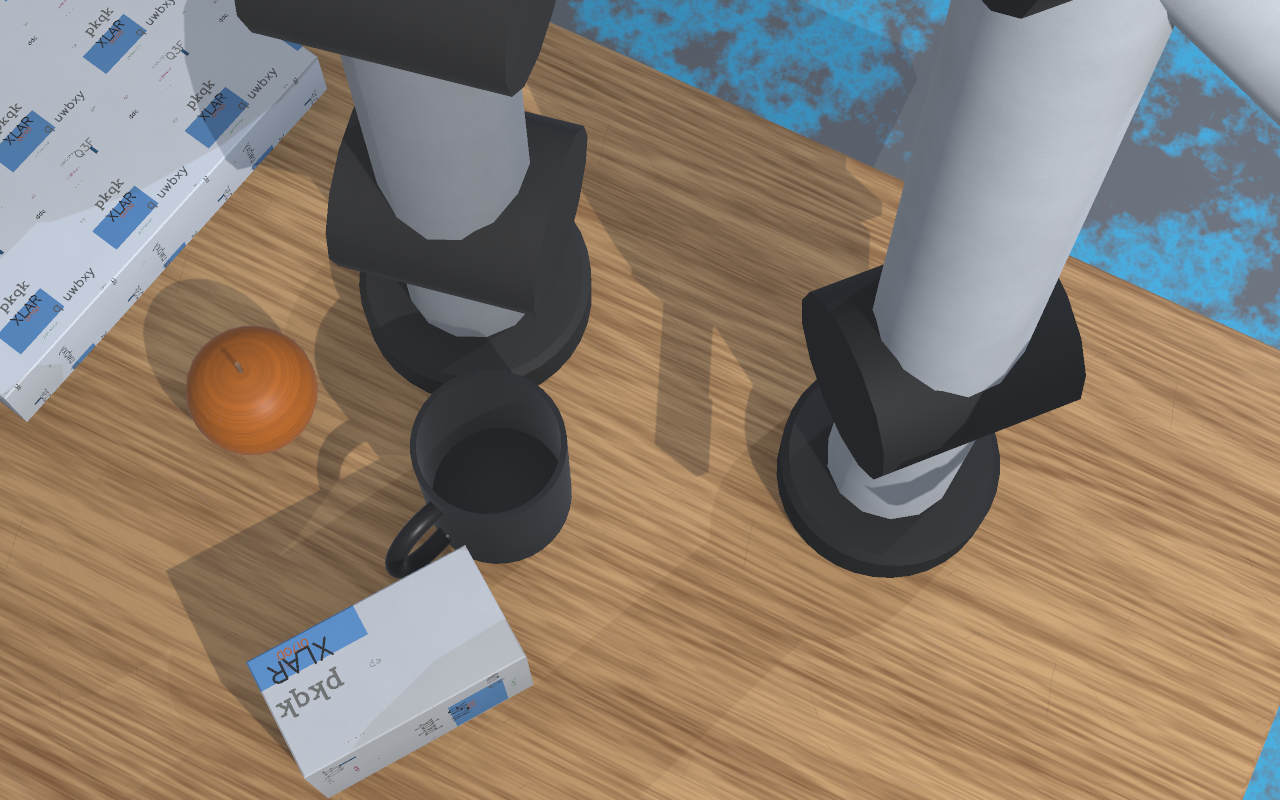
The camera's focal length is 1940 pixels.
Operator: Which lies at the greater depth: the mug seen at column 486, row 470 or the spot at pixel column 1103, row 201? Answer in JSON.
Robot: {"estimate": "spot at pixel column 1103, row 201"}
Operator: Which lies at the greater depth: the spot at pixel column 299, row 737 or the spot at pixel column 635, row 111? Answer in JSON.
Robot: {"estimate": "spot at pixel column 635, row 111"}
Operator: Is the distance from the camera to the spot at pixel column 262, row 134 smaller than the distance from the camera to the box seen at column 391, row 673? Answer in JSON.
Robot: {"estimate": false}
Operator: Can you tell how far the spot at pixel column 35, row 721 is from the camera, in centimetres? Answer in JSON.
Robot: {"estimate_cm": 98.8}
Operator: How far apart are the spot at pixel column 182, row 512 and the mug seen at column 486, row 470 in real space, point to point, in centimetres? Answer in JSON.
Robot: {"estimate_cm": 16.2}
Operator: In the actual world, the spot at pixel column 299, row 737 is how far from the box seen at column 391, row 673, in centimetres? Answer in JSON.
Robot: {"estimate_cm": 5.2}
